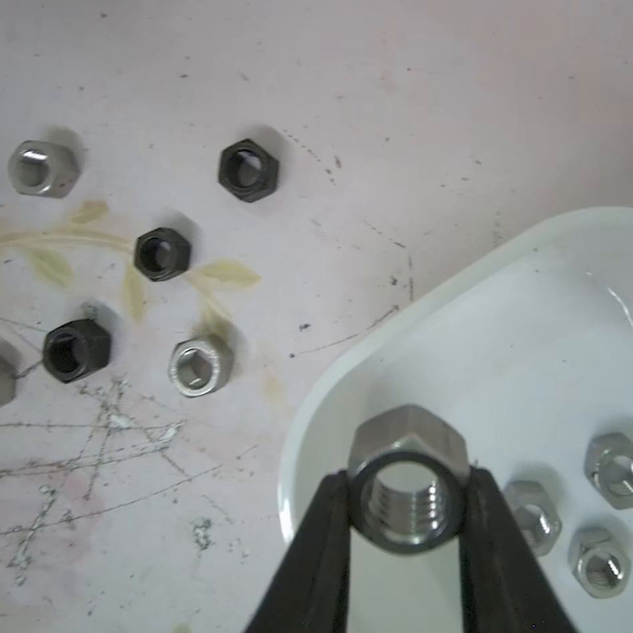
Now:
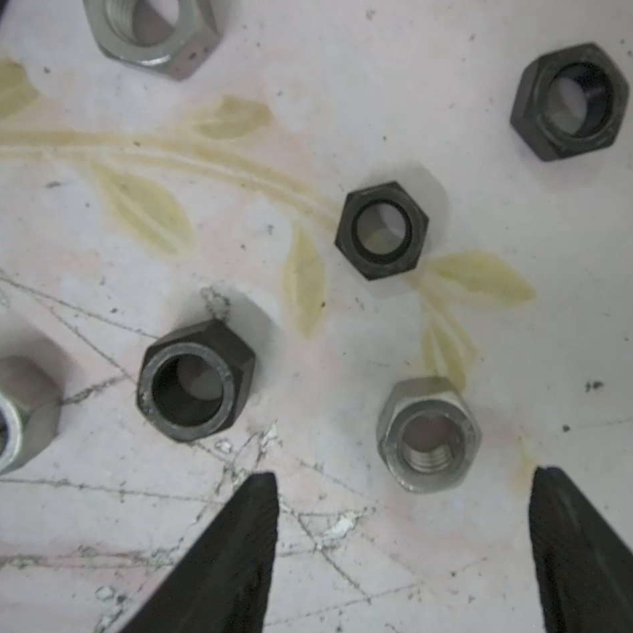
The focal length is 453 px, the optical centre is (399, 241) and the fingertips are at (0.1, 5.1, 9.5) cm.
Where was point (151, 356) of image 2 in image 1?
[48, 338]
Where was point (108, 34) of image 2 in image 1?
[19, 184]
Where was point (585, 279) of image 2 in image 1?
[287, 264]
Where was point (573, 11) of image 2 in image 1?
[256, 121]
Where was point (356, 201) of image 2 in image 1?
[142, 240]
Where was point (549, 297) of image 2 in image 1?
[268, 278]
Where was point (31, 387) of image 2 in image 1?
out of view
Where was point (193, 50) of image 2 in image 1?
[61, 182]
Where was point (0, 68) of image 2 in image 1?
out of view
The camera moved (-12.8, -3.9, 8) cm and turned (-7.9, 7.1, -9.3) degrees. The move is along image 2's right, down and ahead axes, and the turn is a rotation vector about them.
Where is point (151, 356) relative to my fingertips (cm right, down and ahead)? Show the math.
In image 1: (48, 338)
Lens distortion: small
Corrected for the turn = (48, 338) rotated by (7.9, -7.1, 9.3) degrees = (-54, 213)
Disparity in x = -54 - 151 = -205 px
Pixels from centre = -54 - 399 = -453 px
Depth = (focal length * move right - pixels from centre * move ahead) / disparity = (453 * (-12.8) - (-453) * 8) / (-205) = (-5798.4 - (-3624)) / (-205) = -2174.4 / (-205) = 10.6 cm
Right of the camera: about -5.8 cm
Down from the camera: about 2.5 cm
Offset = (right, down, depth) - fingertips = (-5.8, 2.5, 10.6) - (0.1, 5.1, 9.5) = (-5.9, -2.6, 1.1) cm
Between the fingers? no
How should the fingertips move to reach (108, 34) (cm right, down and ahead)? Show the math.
In image 1: (19, 184)
Lens distortion: small
Corrected for the turn = (19, 184) rotated by (7.9, -7.1, 9.3) degrees = (-84, 31)
Disparity in x = -84 - 108 = -192 px
Pixels from centre = -84 - 399 = -483 px
Depth = (focal length * move right - pixels from centre * move ahead) / disparity = (453 * (-12.8) - (-483) * 8) / (-192) = (-5798.4 - (-3864)) / (-192) = -1934.4 / (-192) = 10.1 cm
Right of the camera: about -6.5 cm
Down from the camera: about -4.3 cm
Offset = (right, down, depth) - fingertips = (-6.5, -4.3, 10.1) - (0.1, 5.1, 9.5) = (-6.6, -9.4, 0.6) cm
Between the fingers? no
